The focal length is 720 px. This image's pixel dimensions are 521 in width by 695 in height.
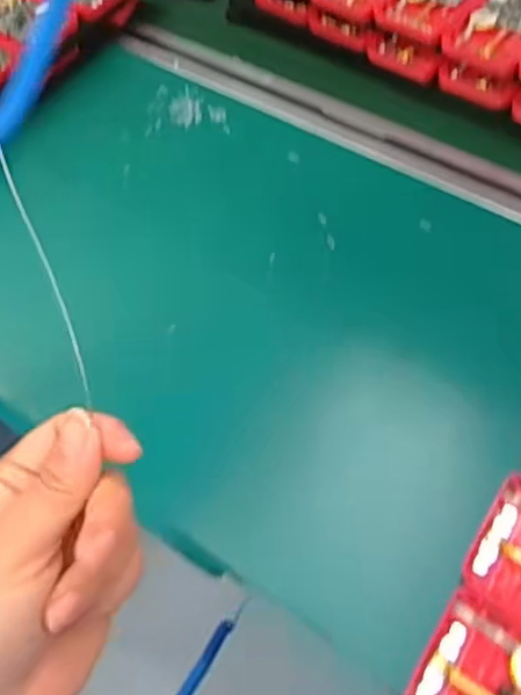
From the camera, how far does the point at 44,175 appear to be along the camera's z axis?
1.865ft

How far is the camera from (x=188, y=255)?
0.58m

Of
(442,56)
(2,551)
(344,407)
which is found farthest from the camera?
(344,407)

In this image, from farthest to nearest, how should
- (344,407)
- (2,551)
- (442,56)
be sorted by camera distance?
(344,407), (442,56), (2,551)

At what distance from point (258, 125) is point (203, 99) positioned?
6.2cm

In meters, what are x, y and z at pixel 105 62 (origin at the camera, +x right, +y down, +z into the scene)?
(-0.141, -0.258, 0.622)

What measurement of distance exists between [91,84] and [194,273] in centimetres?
19.6

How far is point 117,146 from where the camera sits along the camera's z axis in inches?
22.86

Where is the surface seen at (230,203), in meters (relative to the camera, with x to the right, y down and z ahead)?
(-0.024, -0.118, 0.571)

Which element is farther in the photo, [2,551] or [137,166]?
[137,166]

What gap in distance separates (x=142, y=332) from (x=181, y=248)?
73 millimetres

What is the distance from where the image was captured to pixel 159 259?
0.58m

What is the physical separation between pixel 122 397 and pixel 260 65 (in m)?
0.31

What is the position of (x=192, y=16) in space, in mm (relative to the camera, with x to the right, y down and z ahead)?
(-69, -322, 660)

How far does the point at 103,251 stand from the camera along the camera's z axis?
58.0 cm

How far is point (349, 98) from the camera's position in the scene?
0.59m

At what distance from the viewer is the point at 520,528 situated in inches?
15.26

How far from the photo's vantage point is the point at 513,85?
511 mm

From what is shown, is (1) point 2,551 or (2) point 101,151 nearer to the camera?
(1) point 2,551

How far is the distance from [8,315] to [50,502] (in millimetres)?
323

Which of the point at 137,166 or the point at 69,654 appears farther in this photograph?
the point at 137,166

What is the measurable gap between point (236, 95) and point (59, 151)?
0.499 feet

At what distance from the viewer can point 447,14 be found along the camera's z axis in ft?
1.74
